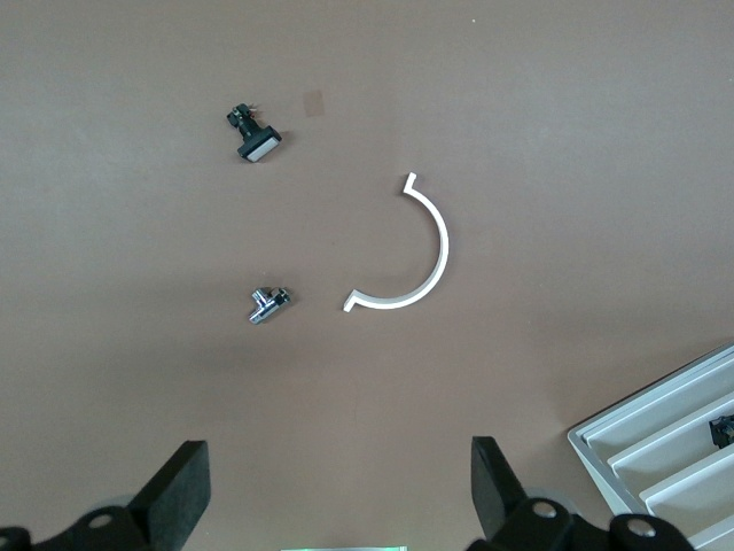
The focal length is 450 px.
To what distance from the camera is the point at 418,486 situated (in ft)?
2.122

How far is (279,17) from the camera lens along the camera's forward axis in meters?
0.531

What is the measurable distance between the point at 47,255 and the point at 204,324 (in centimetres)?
22.6

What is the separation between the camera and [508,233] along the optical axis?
1.893ft

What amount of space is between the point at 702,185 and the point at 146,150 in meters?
0.711

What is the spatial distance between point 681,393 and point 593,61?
444 mm

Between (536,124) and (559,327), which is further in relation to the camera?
(559,327)

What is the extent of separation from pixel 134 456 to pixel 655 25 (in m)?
0.893

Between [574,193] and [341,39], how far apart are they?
1.143ft

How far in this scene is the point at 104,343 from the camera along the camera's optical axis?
23.98 inches

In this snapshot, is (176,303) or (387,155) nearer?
(387,155)

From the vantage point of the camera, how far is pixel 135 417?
0.629 m

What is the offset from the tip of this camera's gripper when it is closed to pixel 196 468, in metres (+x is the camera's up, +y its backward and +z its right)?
(0.002, 0.024, -0.045)

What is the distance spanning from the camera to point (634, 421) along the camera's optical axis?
596 millimetres

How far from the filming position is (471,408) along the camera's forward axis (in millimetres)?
623

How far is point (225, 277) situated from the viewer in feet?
1.938

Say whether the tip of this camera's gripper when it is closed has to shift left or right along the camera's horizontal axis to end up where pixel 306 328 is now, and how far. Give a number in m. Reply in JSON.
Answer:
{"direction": "left", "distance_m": 0.076}

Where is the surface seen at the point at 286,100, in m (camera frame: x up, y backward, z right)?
(0.223, -0.549, -0.105)

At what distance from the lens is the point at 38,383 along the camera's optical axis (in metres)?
0.621

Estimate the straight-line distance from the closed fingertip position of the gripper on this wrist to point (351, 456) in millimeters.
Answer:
512

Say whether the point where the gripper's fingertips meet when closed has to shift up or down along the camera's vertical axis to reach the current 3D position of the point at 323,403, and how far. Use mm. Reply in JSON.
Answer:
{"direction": "down", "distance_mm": 110}

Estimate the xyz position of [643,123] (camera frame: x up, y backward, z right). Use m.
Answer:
(0.196, -0.550, 0.342)

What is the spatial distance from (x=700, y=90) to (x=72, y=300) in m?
0.852

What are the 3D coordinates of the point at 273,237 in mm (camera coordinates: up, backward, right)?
(57, -580, -127)
